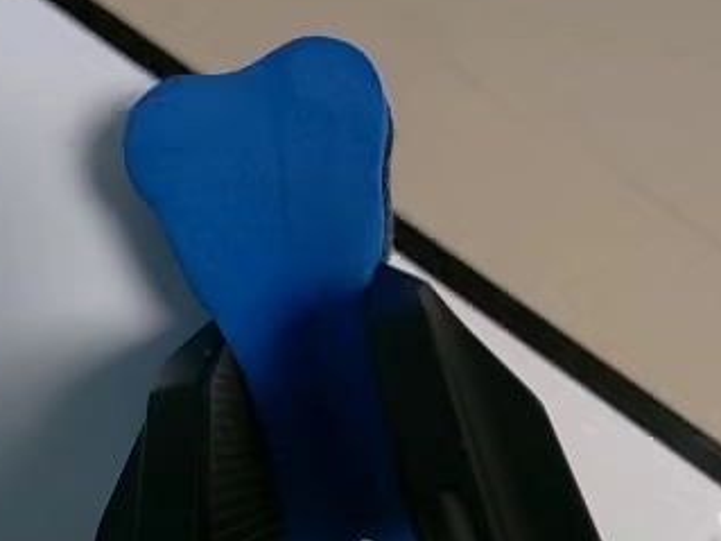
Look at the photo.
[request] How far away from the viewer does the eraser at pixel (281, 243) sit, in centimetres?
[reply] ~13.1 cm
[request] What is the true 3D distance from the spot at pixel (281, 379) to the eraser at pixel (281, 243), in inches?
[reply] ~0.8 in
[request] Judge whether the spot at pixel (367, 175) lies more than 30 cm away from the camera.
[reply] no
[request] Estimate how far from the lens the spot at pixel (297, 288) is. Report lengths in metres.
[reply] ~0.131 m
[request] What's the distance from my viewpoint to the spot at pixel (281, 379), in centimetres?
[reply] ~13.1 cm
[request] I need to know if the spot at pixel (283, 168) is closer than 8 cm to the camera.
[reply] no
